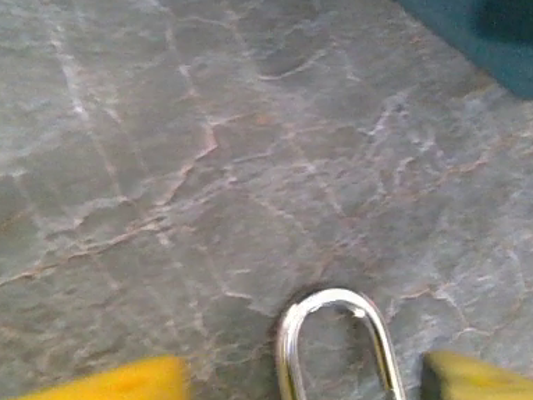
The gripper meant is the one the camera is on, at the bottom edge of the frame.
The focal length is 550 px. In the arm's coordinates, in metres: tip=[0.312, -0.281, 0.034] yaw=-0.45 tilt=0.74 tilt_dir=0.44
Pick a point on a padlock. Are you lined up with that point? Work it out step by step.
Padlock: pixel (288, 374)
Going straight down, the gripper lands at: (247, 359)
Offset right in the image: about 0.009 m
Offset up in the image: about -0.003 m
Image right, in the arm's axes = (cos(yaw), sin(yaw)) = (cos(-0.45), sin(-0.45)) = (0.900, -0.435)
Image up, in the arm's axes = (-sin(yaw), cos(yaw)) = (0.435, 0.900)
Move = offset right * image right + offset up * image up = 0.009 * (0.900, -0.435) + (-0.003) * (0.435, 0.900) = (0.007, -0.007) m
Target = tip + move = (0.312, -0.281) + (0.007, -0.007) = (0.319, -0.288) m
Length of the move = sqrt(0.007^2 + (-0.007)^2) = 0.010 m
Lined up (within 0.02 m)? 0.010 < 0.02, so yes
